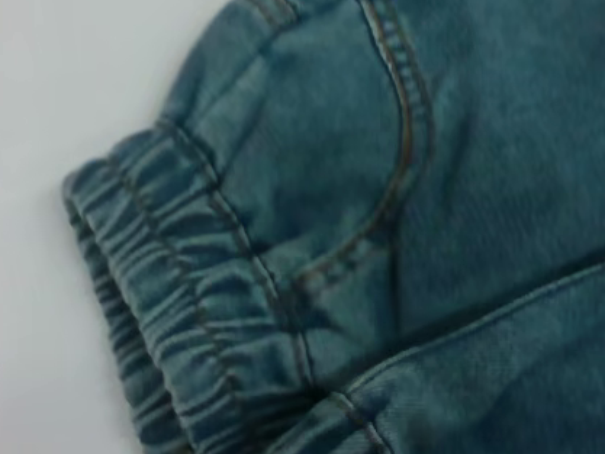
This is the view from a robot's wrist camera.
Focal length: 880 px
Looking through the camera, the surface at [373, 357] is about 0.255m away.
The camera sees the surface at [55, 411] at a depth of 0.263m.
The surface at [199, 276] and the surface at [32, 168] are 0.073m apart.
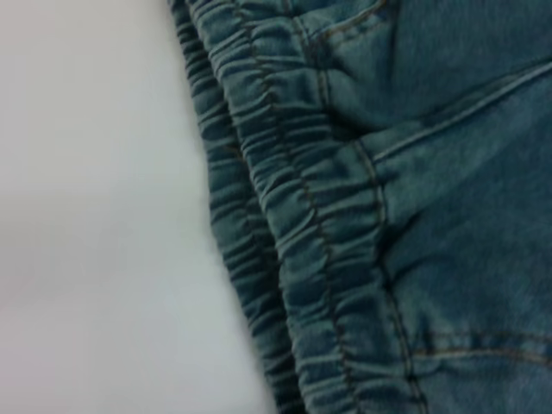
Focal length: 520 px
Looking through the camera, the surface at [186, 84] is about 0.228m away.
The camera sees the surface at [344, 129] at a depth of 0.211m.
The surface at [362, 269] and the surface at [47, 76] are 0.159m apart.
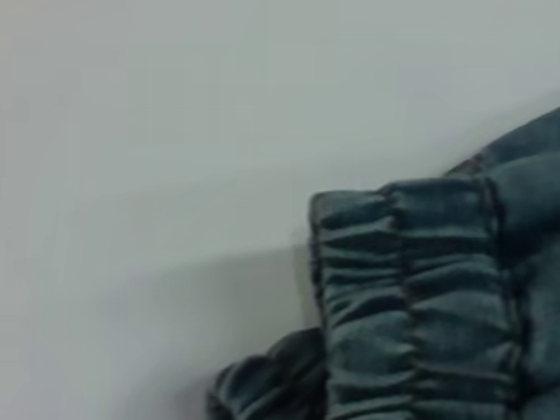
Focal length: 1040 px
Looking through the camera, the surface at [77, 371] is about 0.249m away.
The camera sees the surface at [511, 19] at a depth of 0.315m.
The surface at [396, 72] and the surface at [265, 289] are 0.081m apart.
